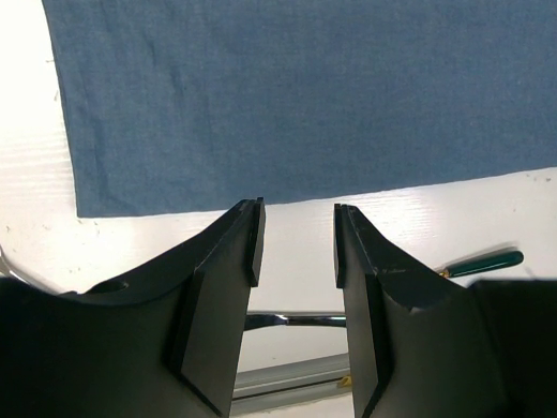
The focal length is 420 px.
The remaining forward travel before the fingers are even with the cloth at (x=281, y=53) is 20 cm.
The TCP must translate sideways to align with the cloth at (x=281, y=53), by 2 cm left.
